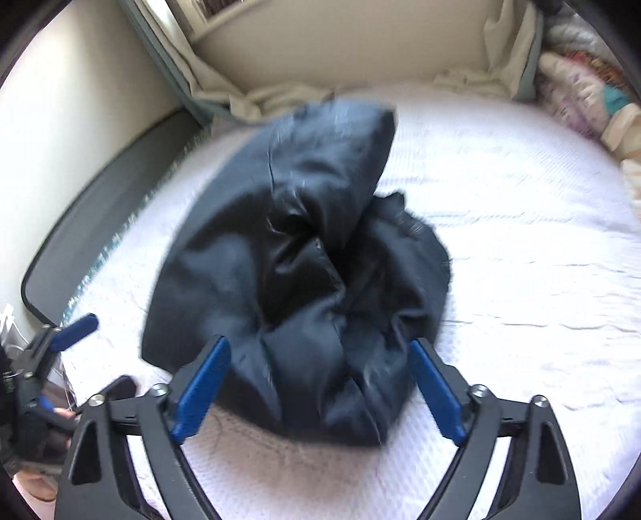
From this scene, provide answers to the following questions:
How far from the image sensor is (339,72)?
683 millimetres

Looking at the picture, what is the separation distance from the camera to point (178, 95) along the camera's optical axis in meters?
0.819

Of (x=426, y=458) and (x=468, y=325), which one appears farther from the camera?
(x=468, y=325)

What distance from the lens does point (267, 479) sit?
14.5cm

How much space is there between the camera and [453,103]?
40.5 cm

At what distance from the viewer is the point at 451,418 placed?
6.2 cm

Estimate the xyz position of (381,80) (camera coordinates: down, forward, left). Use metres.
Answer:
(-0.692, 0.664, -0.229)

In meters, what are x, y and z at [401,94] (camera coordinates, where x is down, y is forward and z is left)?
(-0.494, 0.519, -0.232)

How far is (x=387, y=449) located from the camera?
0.135 m

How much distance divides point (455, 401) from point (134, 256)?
663mm

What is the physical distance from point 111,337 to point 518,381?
57.5 cm

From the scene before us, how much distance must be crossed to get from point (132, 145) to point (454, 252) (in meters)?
1.159

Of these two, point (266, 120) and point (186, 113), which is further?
point (186, 113)

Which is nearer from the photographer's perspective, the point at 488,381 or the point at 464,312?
the point at 488,381

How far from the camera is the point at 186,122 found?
3.018ft

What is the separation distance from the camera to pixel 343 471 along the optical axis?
0.135 meters

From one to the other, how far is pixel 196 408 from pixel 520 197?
0.334m
